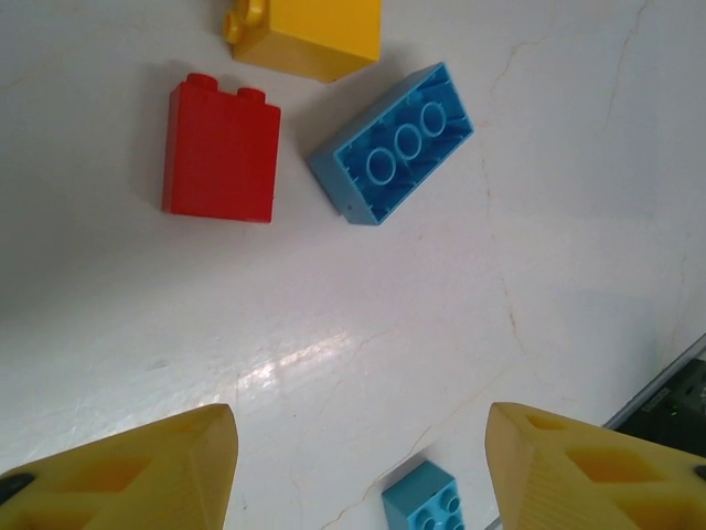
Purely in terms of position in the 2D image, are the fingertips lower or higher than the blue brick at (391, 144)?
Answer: lower
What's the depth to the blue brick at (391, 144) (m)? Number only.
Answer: 0.159
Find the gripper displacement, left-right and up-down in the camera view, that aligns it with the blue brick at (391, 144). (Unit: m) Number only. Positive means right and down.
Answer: (+0.011, -0.043)
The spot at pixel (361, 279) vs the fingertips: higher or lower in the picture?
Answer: higher
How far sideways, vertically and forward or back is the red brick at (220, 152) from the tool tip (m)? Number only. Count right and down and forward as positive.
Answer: (-0.042, -0.046, +0.063)
